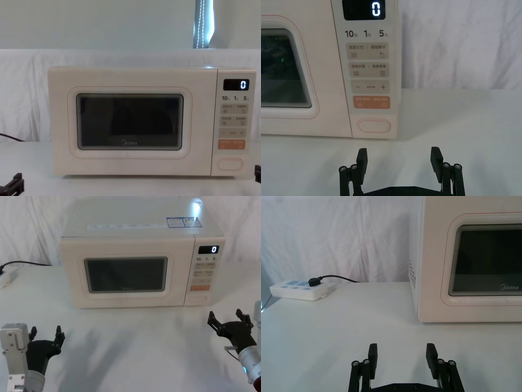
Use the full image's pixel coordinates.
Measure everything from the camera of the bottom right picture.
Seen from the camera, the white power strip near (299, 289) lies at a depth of 18.5 in.
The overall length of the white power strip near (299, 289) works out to 7.1 in.
